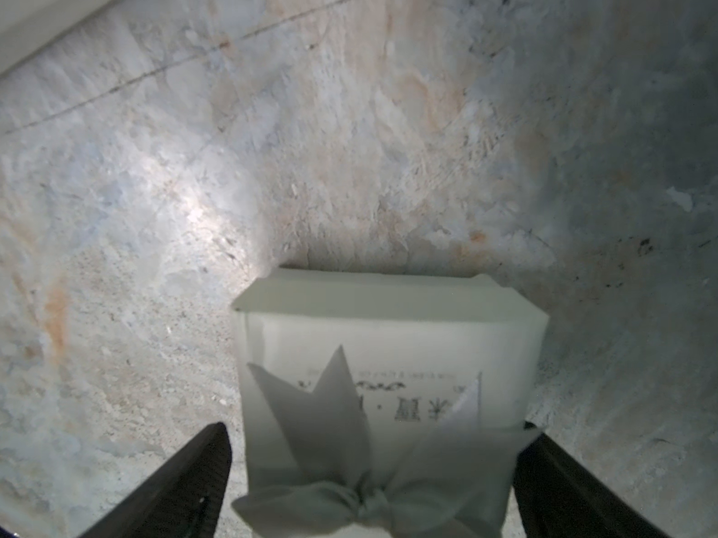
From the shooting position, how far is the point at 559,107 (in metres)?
0.089

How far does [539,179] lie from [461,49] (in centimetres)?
4.3

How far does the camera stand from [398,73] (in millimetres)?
86

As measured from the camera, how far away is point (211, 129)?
0.090m

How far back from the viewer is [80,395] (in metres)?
0.116

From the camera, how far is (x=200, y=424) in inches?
4.72

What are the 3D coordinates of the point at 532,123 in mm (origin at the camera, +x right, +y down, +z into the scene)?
(52, -40, 90)

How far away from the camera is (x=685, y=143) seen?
0.302 ft

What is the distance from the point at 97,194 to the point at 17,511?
13.8cm

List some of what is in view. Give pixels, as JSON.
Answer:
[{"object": "white jewelry box", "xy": [386, 337]}]

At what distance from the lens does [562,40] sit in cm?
8.4

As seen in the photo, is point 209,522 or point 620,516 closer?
point 620,516

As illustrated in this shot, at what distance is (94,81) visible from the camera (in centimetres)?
8.7

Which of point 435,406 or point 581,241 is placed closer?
point 435,406

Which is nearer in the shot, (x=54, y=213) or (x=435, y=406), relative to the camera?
(x=435, y=406)

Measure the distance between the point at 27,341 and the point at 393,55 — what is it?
0.496ft

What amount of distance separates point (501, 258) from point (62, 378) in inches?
6.36

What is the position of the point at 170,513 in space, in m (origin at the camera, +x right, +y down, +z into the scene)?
(-0.046, 0.056, 0.076)
